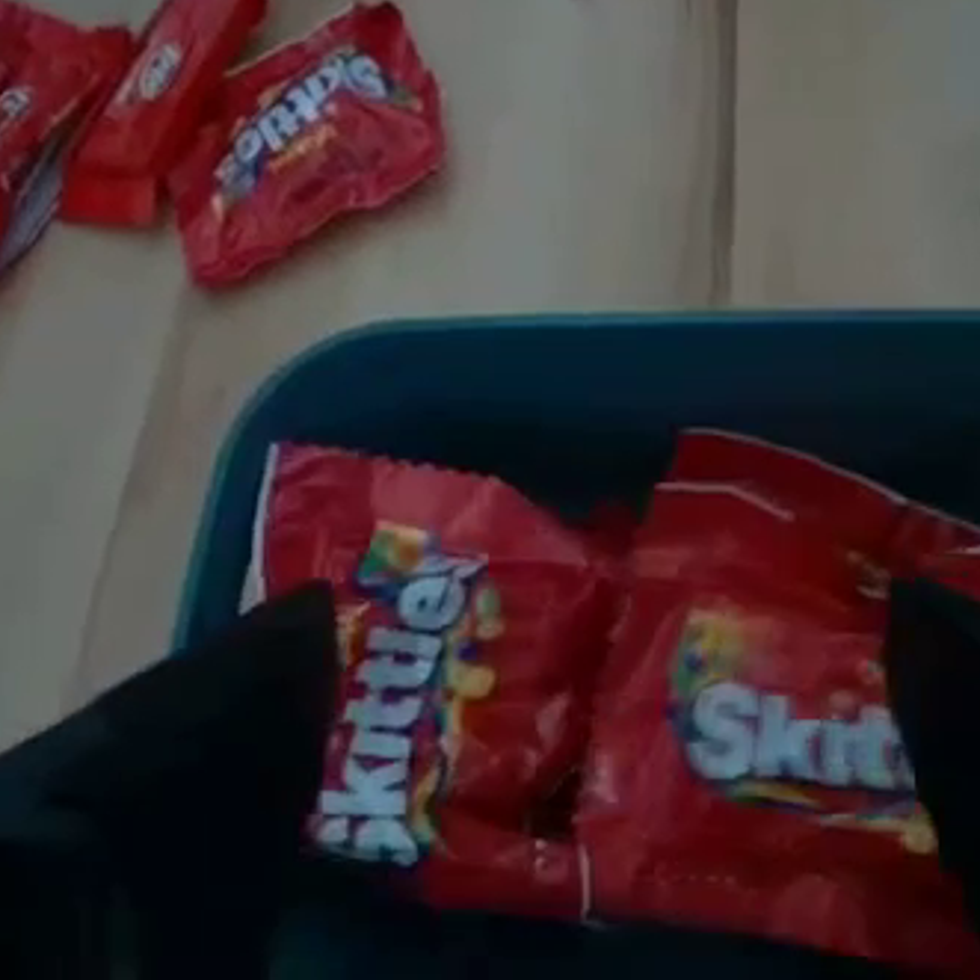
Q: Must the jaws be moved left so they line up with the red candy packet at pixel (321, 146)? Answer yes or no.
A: Yes.
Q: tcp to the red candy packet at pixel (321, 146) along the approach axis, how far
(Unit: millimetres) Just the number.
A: 159
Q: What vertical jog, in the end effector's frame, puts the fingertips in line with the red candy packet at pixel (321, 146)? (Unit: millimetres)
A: up: 43
